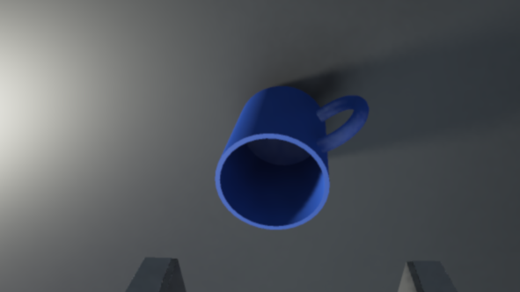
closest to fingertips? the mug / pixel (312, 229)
The mug is the closer one.
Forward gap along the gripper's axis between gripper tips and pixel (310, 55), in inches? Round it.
8 inches.
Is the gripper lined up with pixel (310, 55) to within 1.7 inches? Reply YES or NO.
YES.
